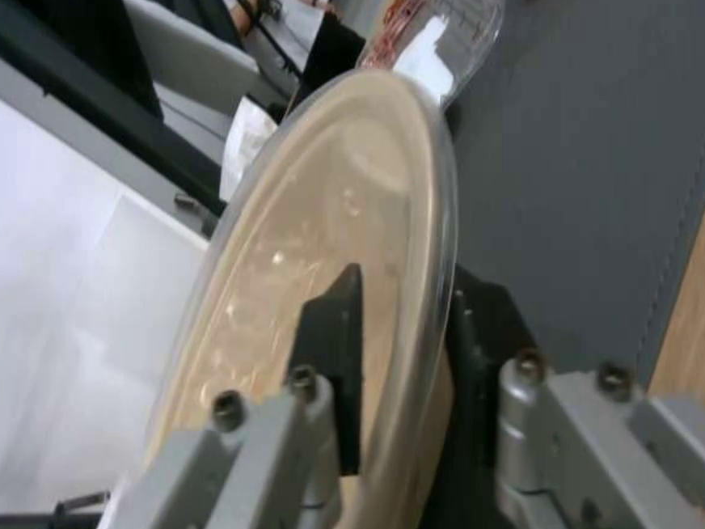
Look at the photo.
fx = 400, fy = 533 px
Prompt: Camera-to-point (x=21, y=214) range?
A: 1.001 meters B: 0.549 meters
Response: B: 0.549 meters

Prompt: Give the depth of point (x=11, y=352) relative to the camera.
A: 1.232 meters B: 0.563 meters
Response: B: 0.563 meters

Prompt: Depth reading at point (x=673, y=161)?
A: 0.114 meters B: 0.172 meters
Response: A: 0.114 meters

